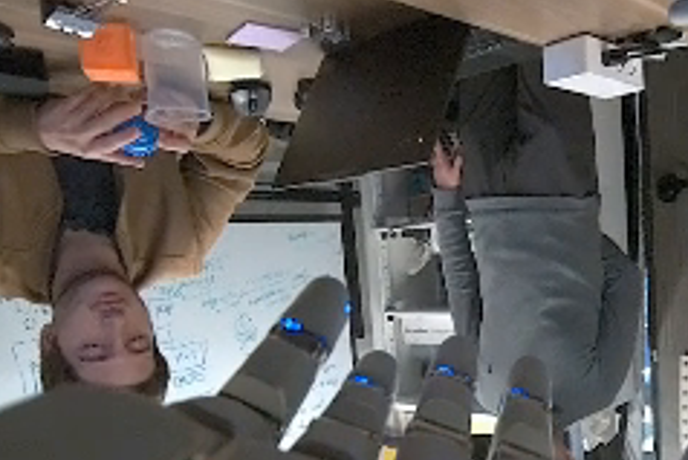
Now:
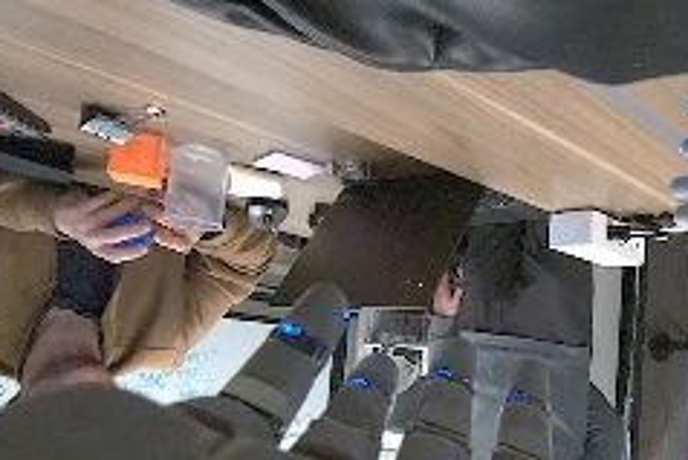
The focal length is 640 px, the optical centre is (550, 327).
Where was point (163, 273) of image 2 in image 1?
[163, 181]
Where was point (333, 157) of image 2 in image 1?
[308, 20]
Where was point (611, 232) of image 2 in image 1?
[606, 58]
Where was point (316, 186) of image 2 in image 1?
[295, 59]
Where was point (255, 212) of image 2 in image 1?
[239, 98]
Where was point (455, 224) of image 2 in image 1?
[444, 81]
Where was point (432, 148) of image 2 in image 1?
out of view
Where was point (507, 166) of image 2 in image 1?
out of view
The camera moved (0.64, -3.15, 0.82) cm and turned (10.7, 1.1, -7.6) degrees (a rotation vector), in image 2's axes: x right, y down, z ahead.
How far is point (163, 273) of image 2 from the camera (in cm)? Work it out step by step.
Match in image 1: (163, 181)
Lens distortion: small, but non-square pixels can throw off triangulation
Depth by eye ≈ 122.2 cm
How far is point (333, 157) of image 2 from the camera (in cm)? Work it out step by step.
Match in image 1: (308, 20)
Lens distortion: small, but non-square pixels can throw off triangulation
Depth by eye ≈ 79.2 cm
